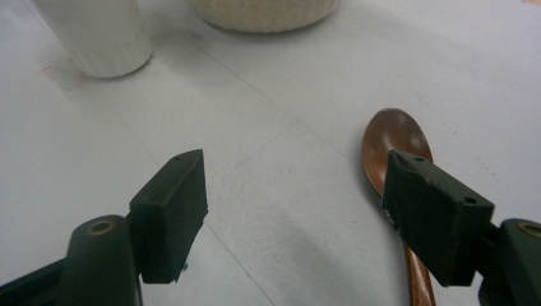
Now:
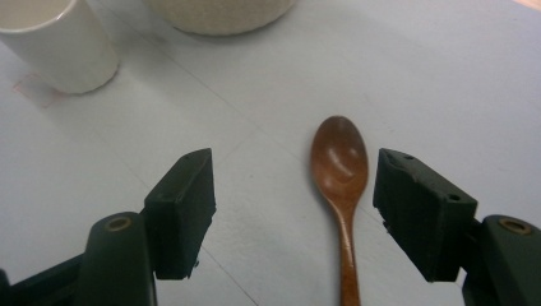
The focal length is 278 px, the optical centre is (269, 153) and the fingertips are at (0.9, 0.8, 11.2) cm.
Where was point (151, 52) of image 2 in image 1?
[185, 47]
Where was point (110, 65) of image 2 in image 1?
[142, 53]
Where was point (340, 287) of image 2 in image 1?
out of view
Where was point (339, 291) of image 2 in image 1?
out of view
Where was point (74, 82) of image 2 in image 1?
[104, 63]
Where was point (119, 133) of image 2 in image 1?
[142, 118]
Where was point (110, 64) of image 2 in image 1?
[142, 51]
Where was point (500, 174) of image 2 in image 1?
out of view
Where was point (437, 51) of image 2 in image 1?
[494, 58]
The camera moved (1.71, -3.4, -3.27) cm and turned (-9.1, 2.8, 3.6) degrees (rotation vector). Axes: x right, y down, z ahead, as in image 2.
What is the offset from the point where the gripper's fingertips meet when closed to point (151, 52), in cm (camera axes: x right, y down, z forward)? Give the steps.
In image 1: (185, 47)
Lens distortion: small
With the camera's turn undone = (185, 47) rotated by (9.1, -2.8, -3.6) degrees = (154, -3)
Parallax in y = -3 - 52 = -55 px
Pixels from centre = -3 - 153 = -156 px
Depth = (focal length × move down - pixels from centre × move ahead) / parallax = (278 × (-3.4) - (-156) × (-3.27)) / (-55) = (-945.2 - 510.12) / (-55) = -1455.32 / (-55) = 26.5 cm
Right of the camera ≈ -11.4 cm
Down from the camera ≈ -9.7 cm
Offset = (right, down, depth) - fingertips = (-11.4, -9.7, 26.5) - (0.9, 0.8, 11.2) = (-12.3, -10.5, 15.3) cm
Between the fingers? no
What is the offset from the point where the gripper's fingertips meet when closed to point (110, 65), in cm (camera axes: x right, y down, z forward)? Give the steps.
In image 1: (142, 53)
Lens distortion: small
With the camera's turn undone = (142, 53) rotated by (9.1, -2.8, -3.6) degrees = (107, 6)
Parallax in y = 6 - 65 = -59 px
Pixels from centre = 6 - 153 = -147 px
Depth = (focal length × move down - pixels from centre × move ahead) / parallax = (278 × (-3.4) - (-147) × (-3.27)) / (-59) = (-945.2 - 480.69) / (-59) = -1425.89 / (-59) = 24.2 cm
Right of the camera ≈ -14.0 cm
Down from the camera ≈ -7.7 cm
Offset = (right, down, depth) - fingertips = (-14.0, -7.7, 24.2) - (0.9, 0.8, 11.2) = (-14.9, -8.5, 13.0) cm
Between the fingers? no
